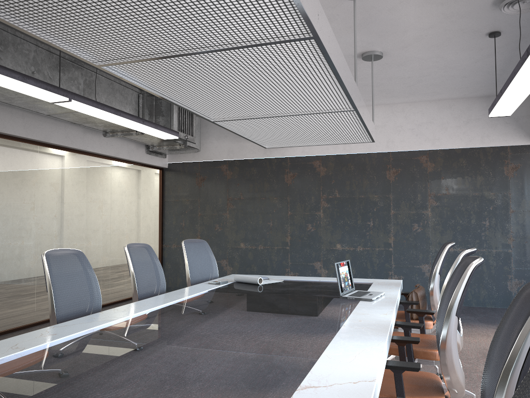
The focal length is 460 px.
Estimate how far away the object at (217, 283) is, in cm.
453.4
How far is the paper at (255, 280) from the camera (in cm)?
469.2
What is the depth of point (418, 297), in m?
4.242
